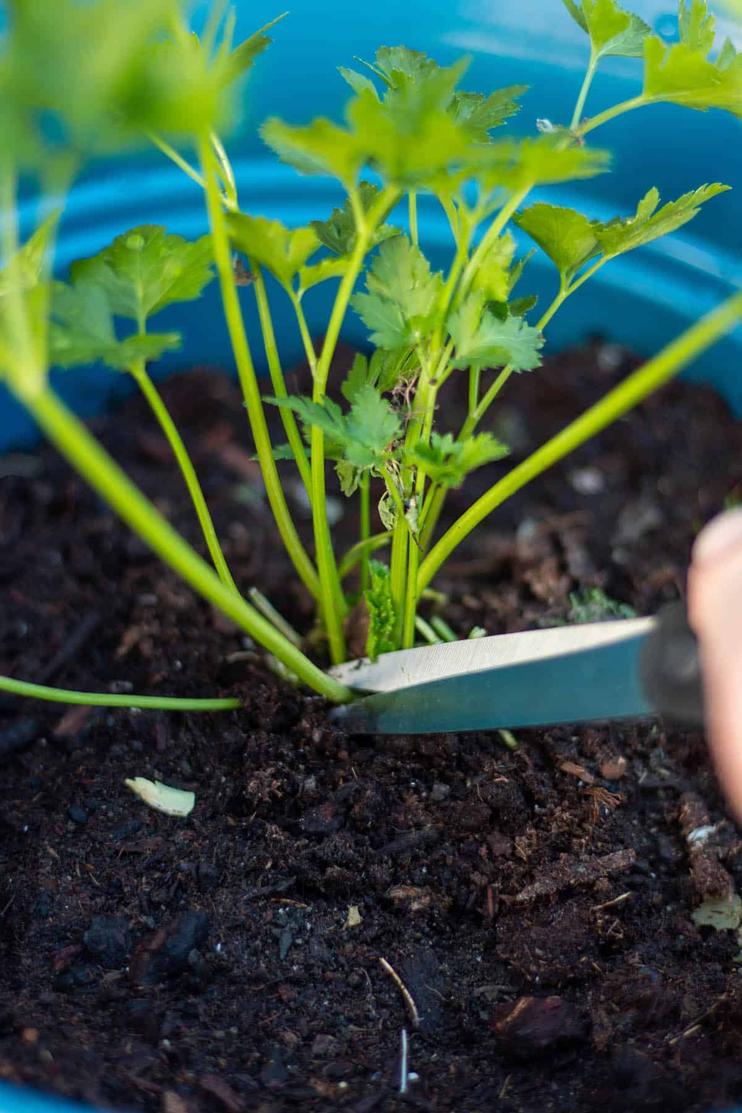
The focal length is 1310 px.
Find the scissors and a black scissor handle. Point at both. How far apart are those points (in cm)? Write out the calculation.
Scissors: pixel (531, 679), depth ≈ 27.7 cm
Black scissor handle: pixel (673, 668), depth ≈ 26.0 cm
Difference in the image plane ≈ 2.6 cm
Depth difference = 27.7 − 26.0 = 1.7 cm
Distance = √(difference in the image plane² + depth difference²) = √(2.6² + 1.7²) = 3.1 cm
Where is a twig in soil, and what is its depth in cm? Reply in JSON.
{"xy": [574, 875], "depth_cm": 31.1}
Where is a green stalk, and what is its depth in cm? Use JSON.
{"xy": [318, 438], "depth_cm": 29.0}
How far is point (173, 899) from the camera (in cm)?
31.2
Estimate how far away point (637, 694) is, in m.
0.26
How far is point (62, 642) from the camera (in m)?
0.38
